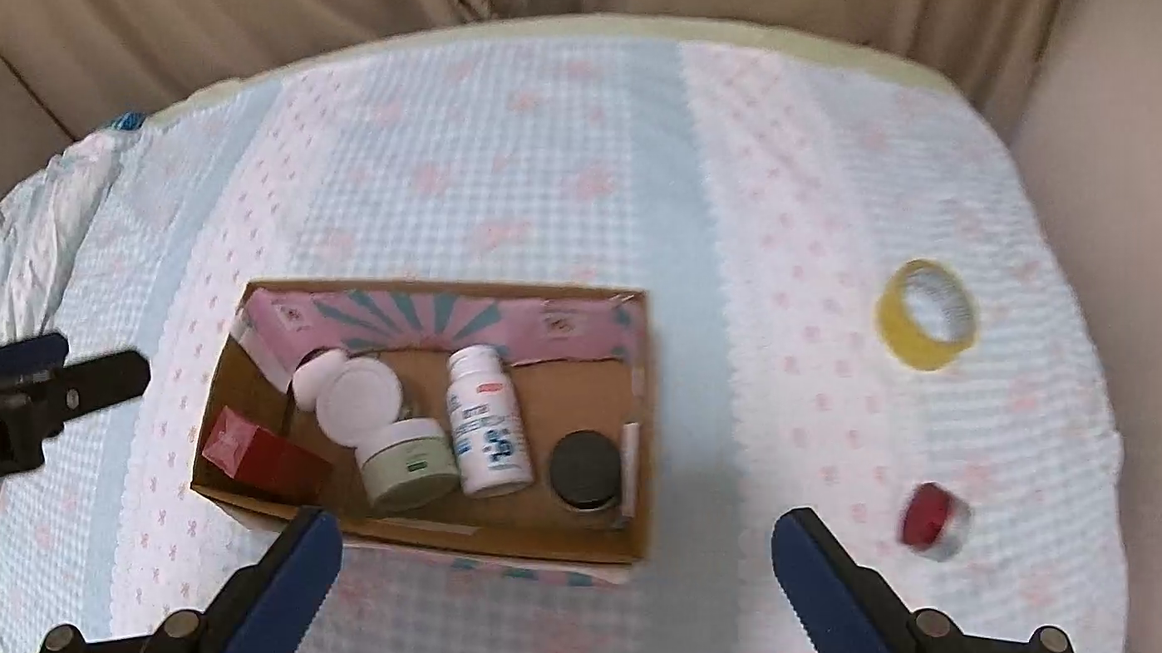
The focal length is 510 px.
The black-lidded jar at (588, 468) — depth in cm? About 30.9 cm from the camera.
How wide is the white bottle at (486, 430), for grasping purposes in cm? Close to 4.6 cm.
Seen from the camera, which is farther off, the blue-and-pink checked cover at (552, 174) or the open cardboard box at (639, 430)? The blue-and-pink checked cover is more distant.
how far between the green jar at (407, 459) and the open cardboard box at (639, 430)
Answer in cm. 14.1 cm or so.
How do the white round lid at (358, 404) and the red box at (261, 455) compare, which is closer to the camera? That's the red box.
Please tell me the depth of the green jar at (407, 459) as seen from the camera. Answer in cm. Depth: 30.2 cm.
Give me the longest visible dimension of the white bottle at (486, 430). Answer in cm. I'd say 10.1 cm.
